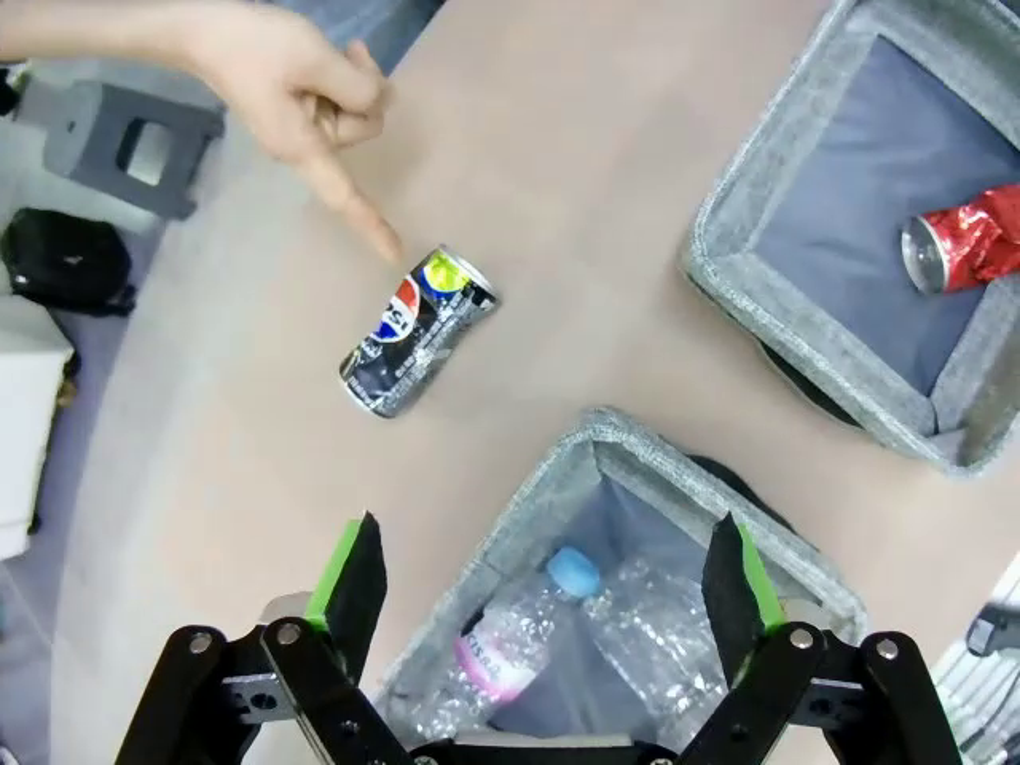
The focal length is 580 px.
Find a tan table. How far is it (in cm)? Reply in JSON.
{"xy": [207, 528], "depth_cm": 44.1}
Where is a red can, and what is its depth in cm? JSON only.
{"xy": [963, 239], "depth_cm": 29.5}
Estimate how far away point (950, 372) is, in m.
0.332
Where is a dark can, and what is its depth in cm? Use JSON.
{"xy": [418, 330], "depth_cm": 36.3}
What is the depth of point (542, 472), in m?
0.335
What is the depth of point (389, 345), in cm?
36.7
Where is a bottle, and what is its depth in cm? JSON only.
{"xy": [515, 647], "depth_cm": 37.1}
